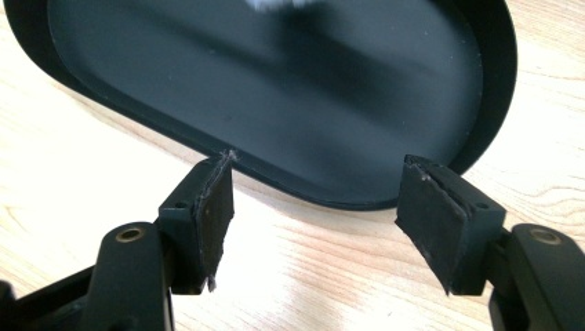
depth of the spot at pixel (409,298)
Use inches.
Estimated at 6.7 in.

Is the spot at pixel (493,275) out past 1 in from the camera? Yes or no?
Yes.

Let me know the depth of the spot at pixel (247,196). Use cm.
18.4 cm from the camera.

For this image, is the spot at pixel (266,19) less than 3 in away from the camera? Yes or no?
No.

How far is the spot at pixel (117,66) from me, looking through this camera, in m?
It's 0.196 m away.

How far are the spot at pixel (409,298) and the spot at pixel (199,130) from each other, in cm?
That's roughly 16.0 cm.

